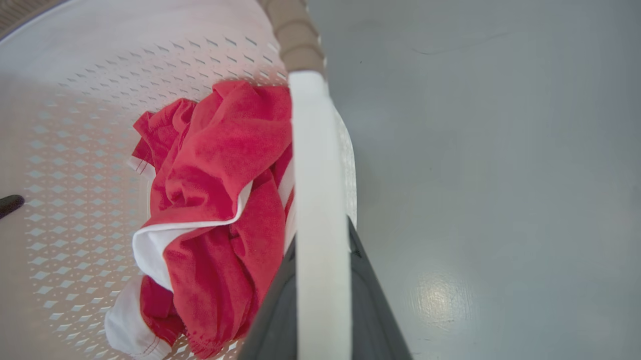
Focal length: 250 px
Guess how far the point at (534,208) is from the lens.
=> 182 mm.
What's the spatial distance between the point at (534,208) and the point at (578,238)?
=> 39 mm.
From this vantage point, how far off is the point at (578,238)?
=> 176 mm.
